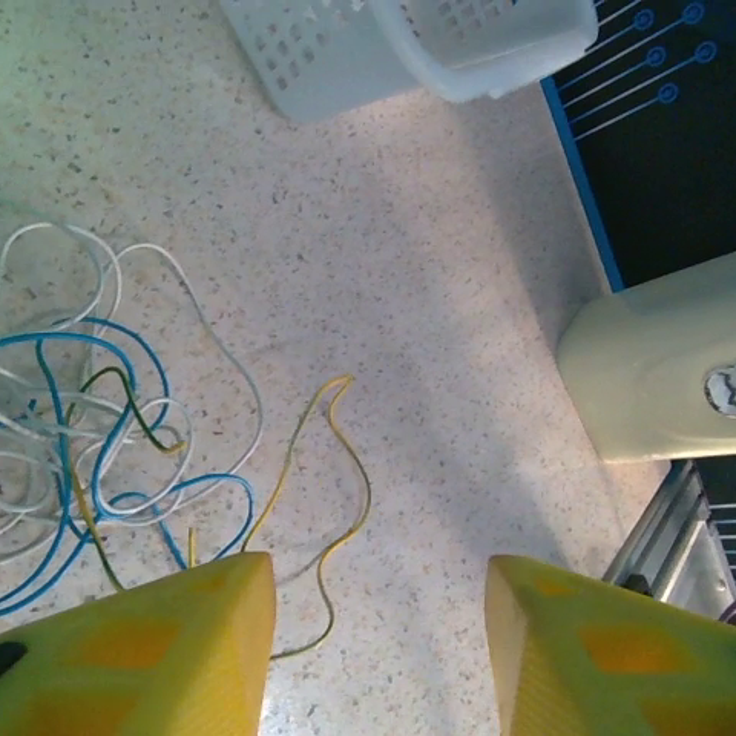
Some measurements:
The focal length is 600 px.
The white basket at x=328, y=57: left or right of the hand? Left
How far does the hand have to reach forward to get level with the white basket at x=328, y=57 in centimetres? 22.7 cm
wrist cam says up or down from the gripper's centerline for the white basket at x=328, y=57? Up
